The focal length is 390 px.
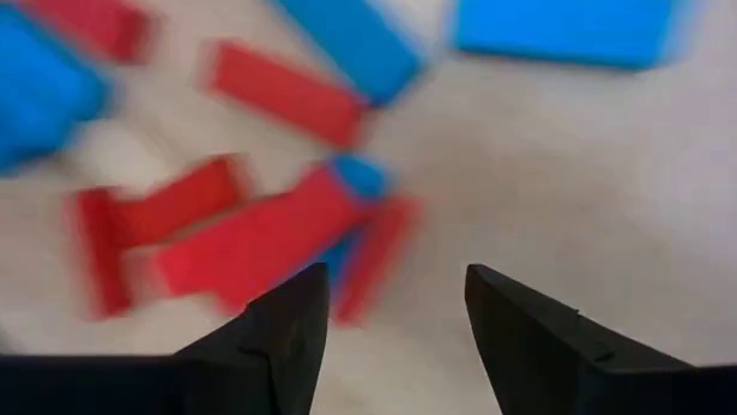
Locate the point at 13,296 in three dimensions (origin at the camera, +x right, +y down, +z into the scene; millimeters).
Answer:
(-261, 66, 280)

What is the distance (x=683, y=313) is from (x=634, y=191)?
57 millimetres

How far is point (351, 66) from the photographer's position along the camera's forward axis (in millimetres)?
162

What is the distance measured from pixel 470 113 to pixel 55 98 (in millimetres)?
220

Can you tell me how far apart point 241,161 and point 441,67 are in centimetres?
11.0

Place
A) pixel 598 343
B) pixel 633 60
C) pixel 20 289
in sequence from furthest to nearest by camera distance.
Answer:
pixel 20 289 → pixel 633 60 → pixel 598 343

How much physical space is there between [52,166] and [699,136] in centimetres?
33.8

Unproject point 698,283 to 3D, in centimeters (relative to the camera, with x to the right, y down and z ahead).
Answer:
(13.6, 3.1, 15.9)

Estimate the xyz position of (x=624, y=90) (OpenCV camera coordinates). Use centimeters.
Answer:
(10.0, -4.5, 15.0)

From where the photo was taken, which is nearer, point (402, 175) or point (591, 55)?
point (591, 55)

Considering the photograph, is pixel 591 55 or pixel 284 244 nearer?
pixel 591 55

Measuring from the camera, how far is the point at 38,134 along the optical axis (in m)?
0.214

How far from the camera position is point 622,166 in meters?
0.156

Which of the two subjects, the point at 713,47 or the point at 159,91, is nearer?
the point at 713,47

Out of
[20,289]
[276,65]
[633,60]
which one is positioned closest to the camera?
[633,60]

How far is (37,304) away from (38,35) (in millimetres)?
186

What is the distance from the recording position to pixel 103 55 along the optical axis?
0.201 meters

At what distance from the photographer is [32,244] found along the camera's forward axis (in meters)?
0.261

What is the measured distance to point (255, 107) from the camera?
0.179 meters

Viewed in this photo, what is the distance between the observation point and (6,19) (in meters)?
0.205

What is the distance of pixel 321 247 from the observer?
177 mm

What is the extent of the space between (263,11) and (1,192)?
22.7 cm

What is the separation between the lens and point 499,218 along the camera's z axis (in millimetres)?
174
